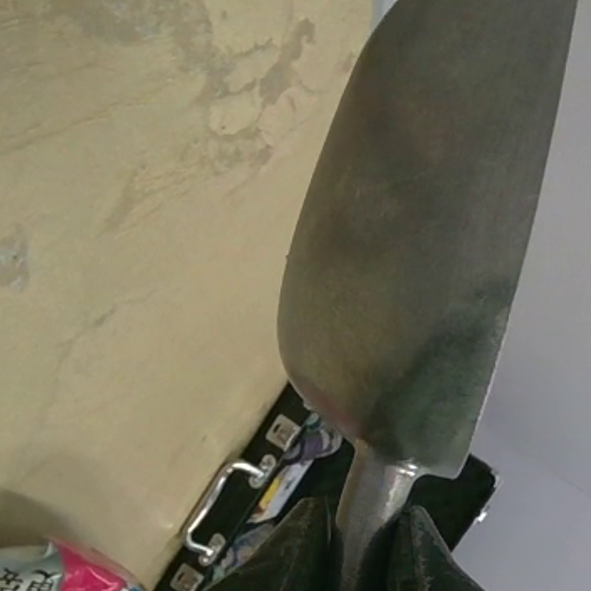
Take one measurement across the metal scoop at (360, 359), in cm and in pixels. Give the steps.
Actual span ≈ 3.8 cm
Edge pixels: (278, 340), (487, 390)
Apparent span = √((487 − 278)² + (390 − 340)²) = 215 px
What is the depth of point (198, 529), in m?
0.709
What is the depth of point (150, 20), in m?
0.273
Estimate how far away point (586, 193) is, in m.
0.495
